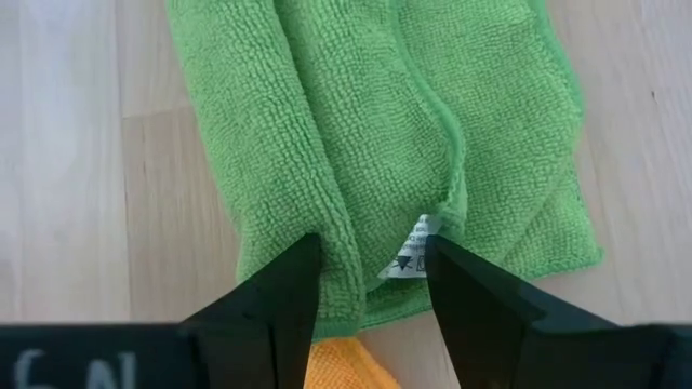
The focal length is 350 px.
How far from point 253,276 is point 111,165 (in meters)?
0.112

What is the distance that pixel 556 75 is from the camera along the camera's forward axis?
4.69 inches

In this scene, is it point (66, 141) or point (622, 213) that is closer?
point (622, 213)

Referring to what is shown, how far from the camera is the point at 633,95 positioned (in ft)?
0.431

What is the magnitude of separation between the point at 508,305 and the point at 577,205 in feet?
0.263

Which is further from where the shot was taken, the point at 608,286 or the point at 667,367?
the point at 608,286

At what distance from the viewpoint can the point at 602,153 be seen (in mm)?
130

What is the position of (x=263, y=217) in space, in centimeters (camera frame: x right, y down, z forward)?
(-2.5, 0.7, 10.5)

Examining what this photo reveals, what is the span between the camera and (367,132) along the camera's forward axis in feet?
0.358

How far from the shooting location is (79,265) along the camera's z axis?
14.6 centimetres

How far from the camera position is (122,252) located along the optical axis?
0.145 meters

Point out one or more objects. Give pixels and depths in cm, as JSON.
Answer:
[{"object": "small white label", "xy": [413, 247], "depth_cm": 10.8}]

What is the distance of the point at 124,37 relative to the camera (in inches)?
6.10

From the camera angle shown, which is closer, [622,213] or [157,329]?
[157,329]

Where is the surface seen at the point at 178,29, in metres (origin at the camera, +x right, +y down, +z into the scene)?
(-0.058, -0.058, 0.122)

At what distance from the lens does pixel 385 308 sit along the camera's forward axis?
0.118 metres

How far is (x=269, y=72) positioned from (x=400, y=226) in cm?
6.1

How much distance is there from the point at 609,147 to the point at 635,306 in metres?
0.058
